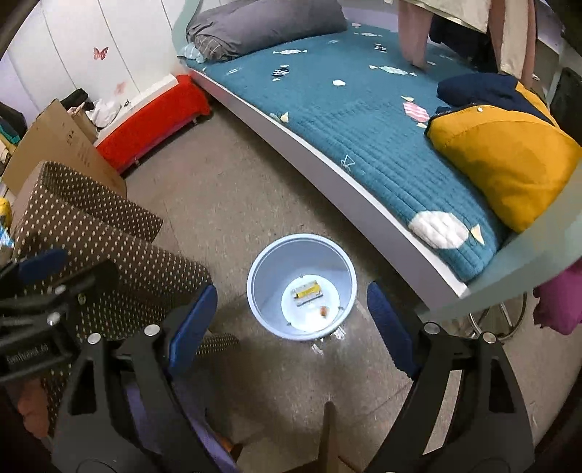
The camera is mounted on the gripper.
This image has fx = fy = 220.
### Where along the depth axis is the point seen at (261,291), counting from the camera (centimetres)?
55.2 centimetres.

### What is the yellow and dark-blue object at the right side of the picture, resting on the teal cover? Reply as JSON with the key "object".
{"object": "yellow and dark-blue cushion or bundle of fabric"}

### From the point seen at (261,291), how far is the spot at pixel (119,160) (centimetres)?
130.8 centimetres.

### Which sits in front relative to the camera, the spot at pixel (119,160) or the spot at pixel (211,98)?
The spot at pixel (119,160).

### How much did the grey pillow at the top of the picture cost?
Can't tell from the photo.

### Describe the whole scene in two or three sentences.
A black gripper reaches in from the bottom of the view over a bare grey-brown floor, where a round white container sits with a small item inside. To the right is a low bed or bench with a teal patterned cover and some cushions or fabric on it. On the left are a brown dotted fabric surface, a cardboard box and something bright red.

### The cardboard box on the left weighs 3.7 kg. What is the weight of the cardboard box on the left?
The cardboard box on the left weighs 3.7 kg.

